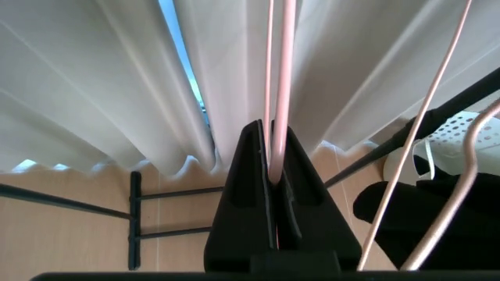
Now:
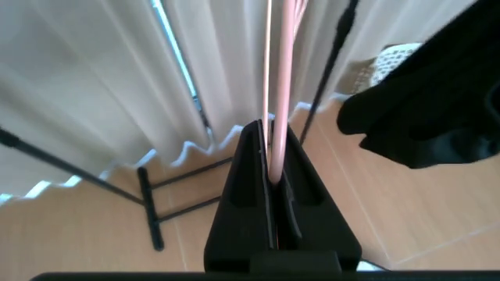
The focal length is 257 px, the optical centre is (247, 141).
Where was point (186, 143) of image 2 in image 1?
[189, 157]
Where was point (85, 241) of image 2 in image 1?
[59, 240]
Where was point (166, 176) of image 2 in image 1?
[161, 188]
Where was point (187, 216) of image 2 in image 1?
[172, 240]
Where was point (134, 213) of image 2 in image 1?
[117, 222]
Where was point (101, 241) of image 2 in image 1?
[76, 244]
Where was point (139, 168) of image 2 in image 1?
[133, 173]
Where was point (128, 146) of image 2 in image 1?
[124, 153]
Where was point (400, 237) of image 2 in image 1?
out of view
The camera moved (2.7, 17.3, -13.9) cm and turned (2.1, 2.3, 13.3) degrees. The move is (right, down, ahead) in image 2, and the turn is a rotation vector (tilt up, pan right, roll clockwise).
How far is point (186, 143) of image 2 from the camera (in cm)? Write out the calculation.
Same point in image 1: (189, 157)
Lens distortion: small
Corrected for the turn = (189, 157) rotated by (-2.1, -2.3, -13.3) degrees = (184, 181)
Disparity in y = 181 − 143 = 38 px
Pixels from centre = 181 − 141 = 40 px
Depth = (focal length × move down − pixels from centre × move ahead) / disparity = (257 × 17.3 − 40 × (-13.9)) / 38 = (4446.1 − (-556)) / 38 = 5002.1 / 38 = 131.6 cm
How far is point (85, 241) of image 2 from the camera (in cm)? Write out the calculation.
Same point in image 1: (59, 240)
Lens distortion: small
Corrected for the turn = (59, 240) rotated by (-2.1, -2.3, -13.3) degrees = (70, 298)
Disparity in y = 298 − 241 = 57 px
Pixels from centre = 298 − 141 = 157 px
Depth = (focal length × move down − pixels from centre × move ahead) / disparity = (257 × 17.3 − 157 × (-13.9)) / 57 = (4446.1 − (-2182.3)) / 57 = 6628.4 / 57 = 116.3 cm
